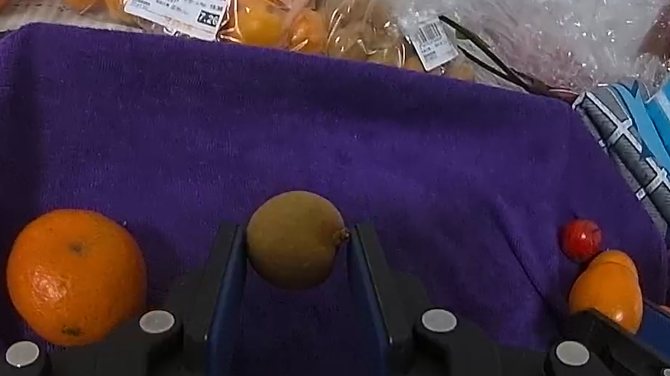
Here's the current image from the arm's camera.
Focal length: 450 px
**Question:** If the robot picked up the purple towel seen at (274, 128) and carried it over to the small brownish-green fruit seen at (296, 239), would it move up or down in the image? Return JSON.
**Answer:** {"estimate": "down"}

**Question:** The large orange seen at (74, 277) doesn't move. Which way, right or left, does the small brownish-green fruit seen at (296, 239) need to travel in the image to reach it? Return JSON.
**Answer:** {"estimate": "left"}

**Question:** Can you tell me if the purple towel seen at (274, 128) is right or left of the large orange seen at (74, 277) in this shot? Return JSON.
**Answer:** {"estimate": "right"}

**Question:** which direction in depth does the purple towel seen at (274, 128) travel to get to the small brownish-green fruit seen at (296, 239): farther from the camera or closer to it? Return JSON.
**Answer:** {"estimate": "closer"}

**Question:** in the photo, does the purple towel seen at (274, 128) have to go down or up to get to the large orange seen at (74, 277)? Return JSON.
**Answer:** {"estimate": "down"}

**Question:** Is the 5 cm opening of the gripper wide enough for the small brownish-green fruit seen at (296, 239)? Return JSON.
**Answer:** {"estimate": true}

